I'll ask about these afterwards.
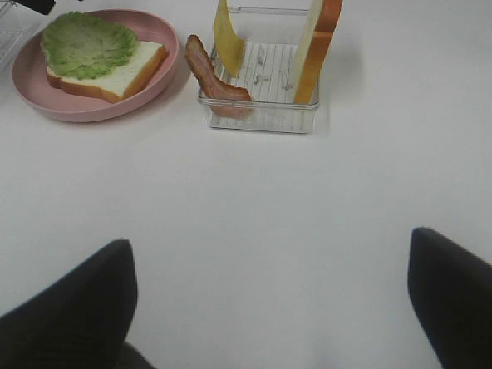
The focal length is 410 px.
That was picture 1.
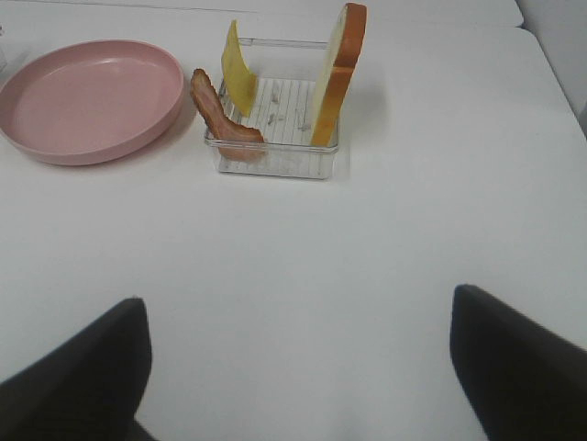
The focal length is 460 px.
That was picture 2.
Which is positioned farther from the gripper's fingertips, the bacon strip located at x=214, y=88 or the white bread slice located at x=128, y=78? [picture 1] white bread slice
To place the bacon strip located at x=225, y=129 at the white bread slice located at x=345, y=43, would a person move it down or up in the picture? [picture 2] up
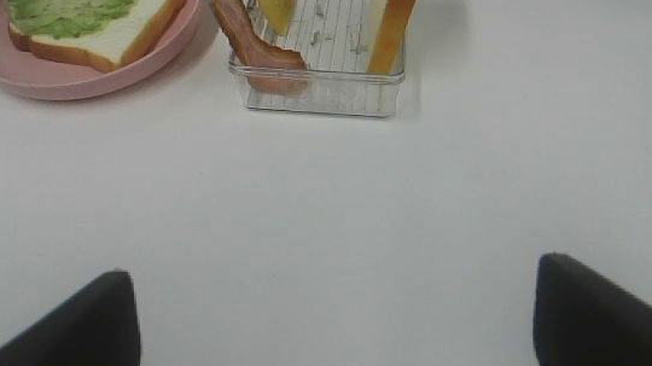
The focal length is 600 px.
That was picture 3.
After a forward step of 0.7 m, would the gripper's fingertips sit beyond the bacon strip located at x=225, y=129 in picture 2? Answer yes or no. yes
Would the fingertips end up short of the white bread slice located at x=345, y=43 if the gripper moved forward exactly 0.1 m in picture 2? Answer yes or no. yes
